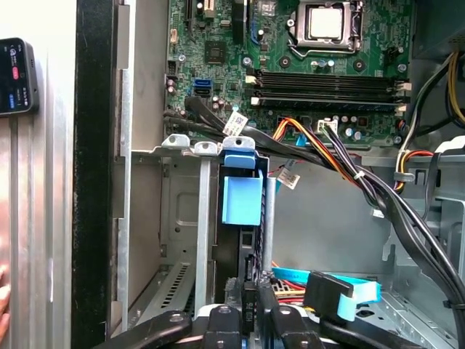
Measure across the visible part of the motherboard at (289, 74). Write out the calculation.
Real size ≈ 24.3 cm
Edge pixels: (166, 74), (407, 74)
Size in pixels = 407 − 166 = 241 px
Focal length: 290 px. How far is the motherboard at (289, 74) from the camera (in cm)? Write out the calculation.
Depth = focal length × real size ÷ size in pixels = 290 × 24.3 ÷ 241 = 29.2 cm
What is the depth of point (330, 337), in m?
0.10
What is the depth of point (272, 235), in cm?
16.9
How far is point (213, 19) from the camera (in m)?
0.29
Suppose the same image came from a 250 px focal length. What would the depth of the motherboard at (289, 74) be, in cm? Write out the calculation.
Depth = focal length × real size ÷ size in pixels = 250 × 24.3 ÷ 241 = 25.2 cm
